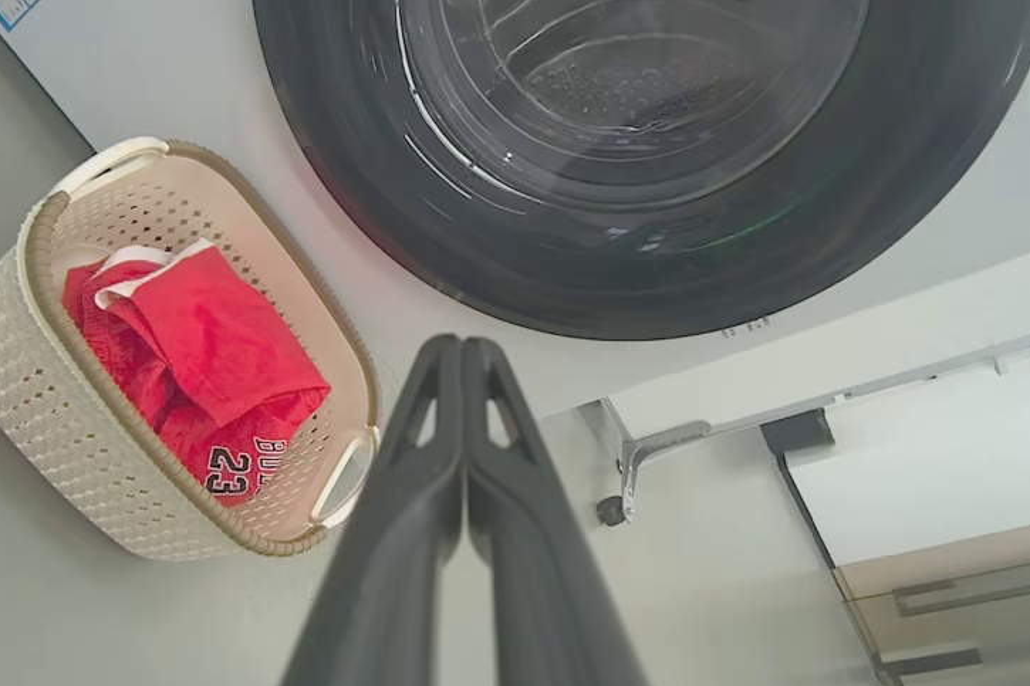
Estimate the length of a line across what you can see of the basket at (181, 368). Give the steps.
Real span ~ 23.5 cm
Edge pixels: (46, 476), (309, 266)
Span in pixels = sqrt((309 - 46)**2 + (476 - 266)**2) = 337 px
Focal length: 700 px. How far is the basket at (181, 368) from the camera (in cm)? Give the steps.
Depth = focal length * real span / span in pixels = 700 * 23.5 / 337 = 48.8 cm
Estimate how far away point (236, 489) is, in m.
0.479
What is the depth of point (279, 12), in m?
0.439
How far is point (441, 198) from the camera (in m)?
0.486
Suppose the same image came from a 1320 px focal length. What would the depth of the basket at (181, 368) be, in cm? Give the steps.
Depth = focal length * real span / span in pixels = 1320 * 23.5 / 337 = 92.0 cm
